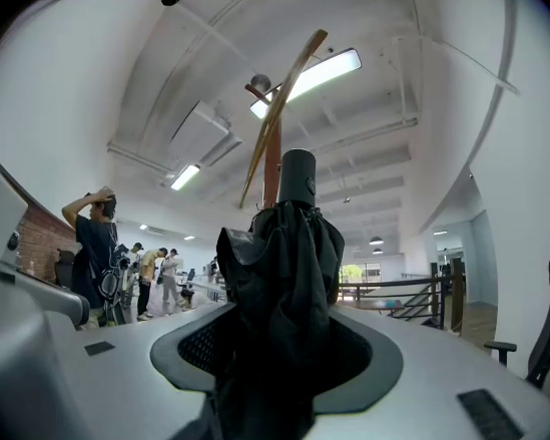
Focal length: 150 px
Check whether the umbrella at 283,301 lies at a greater depth than point 200,225. Answer: no
For point 172,239 and point 390,191, whose distance to the camera is larger? Answer: point 172,239
Point 148,174 or point 364,134: which one is nearer the camera? Answer: point 364,134
Estimate the camera's range to point 236,216. I need it in feet. Answer: ~15.0 ft
Can you tell how far point 149,218 is from the camera (feet)? Answer: ~10.2 ft
Tell me the distance between point 200,225 and the umbrella at 283,301. I need it in feet. Answer: ~14.2 ft
